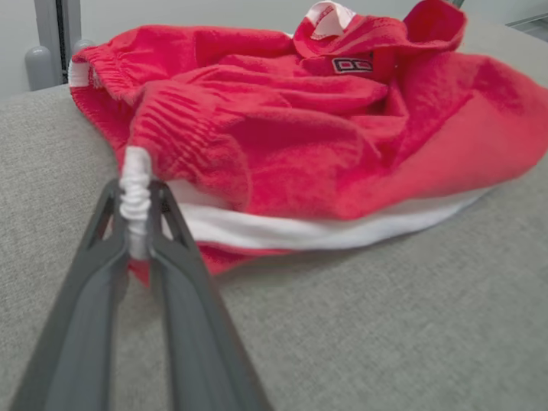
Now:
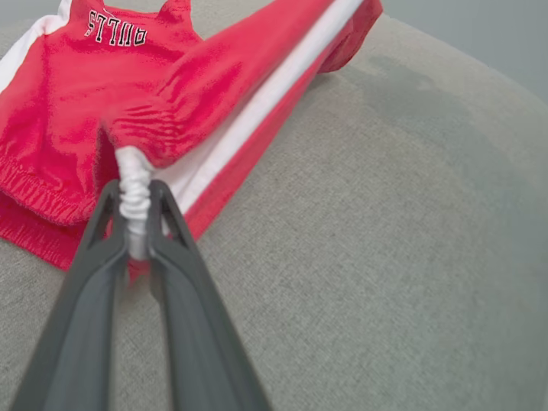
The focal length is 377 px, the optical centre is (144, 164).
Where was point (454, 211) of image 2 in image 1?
out of view
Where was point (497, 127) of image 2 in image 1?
out of view
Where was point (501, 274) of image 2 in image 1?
out of view
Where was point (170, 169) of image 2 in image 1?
moved
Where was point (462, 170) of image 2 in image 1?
out of view
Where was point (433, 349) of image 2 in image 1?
out of view
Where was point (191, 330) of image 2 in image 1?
on the gripper
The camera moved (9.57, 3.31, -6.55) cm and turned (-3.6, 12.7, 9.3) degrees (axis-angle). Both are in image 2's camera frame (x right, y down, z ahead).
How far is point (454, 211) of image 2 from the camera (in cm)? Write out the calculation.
In image 1: out of view, so can't triangulate
Depth by eye ≈ 25.6 cm
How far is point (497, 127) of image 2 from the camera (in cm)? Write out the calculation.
In image 1: out of view, so can't triangulate
Depth by eye ≈ 33.9 cm
